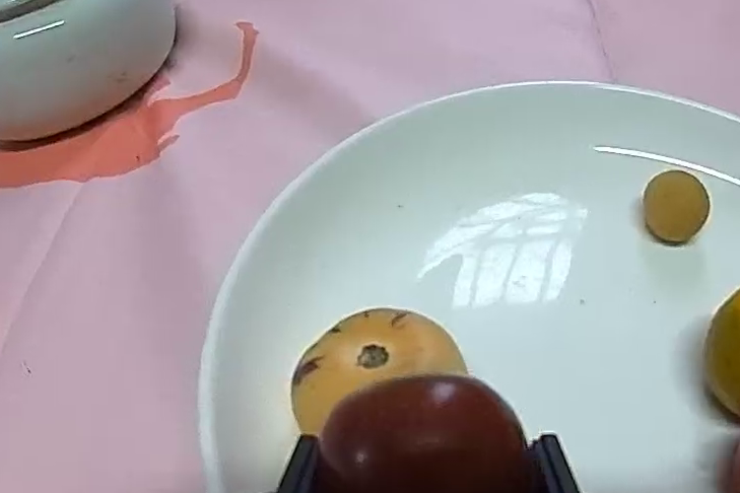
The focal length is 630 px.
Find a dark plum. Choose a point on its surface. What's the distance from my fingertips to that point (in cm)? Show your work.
Where the fingertips would meet: at (423, 453), depth ≈ 13.1 cm
Dark plum: at (424, 483), depth ≈ 9.6 cm
Ahead = object depth − fingertip depth = 9.6 − 13.1 = -3.5 cm
Right of the fingertips ≈ 0.0 cm
Down from the fingertips ≈ -0.4 cm
Straight-line distance = √(ahead² + right² + down²) = √((-3.5)² + 0.0² + (-0.4)²) = 3.5 cm
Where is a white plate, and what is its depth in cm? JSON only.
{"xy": [512, 255], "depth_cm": 21.8}
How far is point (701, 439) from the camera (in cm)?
17.3
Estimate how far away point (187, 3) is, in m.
0.347
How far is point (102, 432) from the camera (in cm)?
17.4
